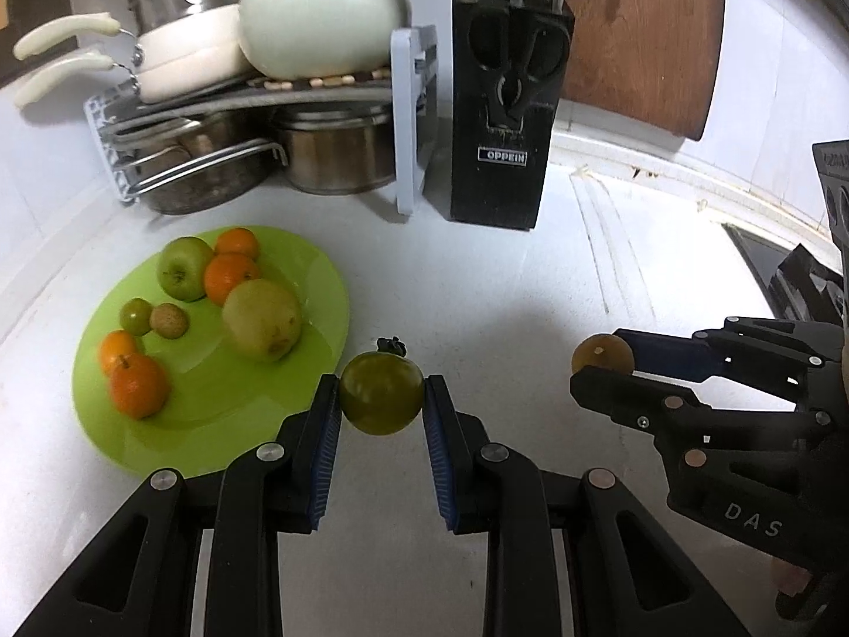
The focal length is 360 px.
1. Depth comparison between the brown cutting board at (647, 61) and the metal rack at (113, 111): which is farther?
The metal rack.
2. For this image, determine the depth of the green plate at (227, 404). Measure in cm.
19.3cm.
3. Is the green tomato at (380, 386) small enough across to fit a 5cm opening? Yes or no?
Yes.
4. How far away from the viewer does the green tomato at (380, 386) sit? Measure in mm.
106mm.
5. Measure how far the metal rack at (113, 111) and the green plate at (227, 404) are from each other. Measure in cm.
40.2cm.
